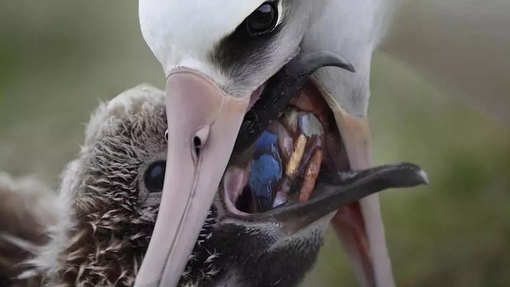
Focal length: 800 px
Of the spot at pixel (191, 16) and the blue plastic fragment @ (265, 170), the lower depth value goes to the spot at pixel (191, 16).
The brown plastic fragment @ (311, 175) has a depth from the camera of 0.424 m.
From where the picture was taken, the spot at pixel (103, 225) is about 0.396 m away.
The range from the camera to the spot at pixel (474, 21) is 0.434 m.
